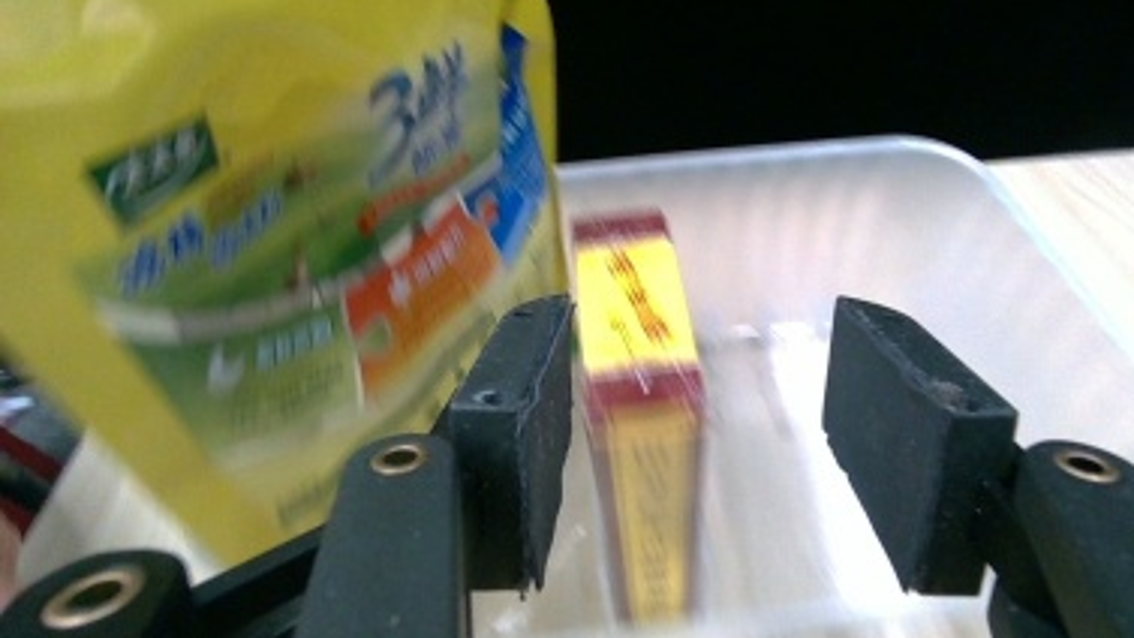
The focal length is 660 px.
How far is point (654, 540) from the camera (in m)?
0.162
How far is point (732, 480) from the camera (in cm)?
24.9
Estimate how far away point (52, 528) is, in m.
0.246
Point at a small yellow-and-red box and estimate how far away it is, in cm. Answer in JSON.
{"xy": [639, 419], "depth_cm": 12.8}
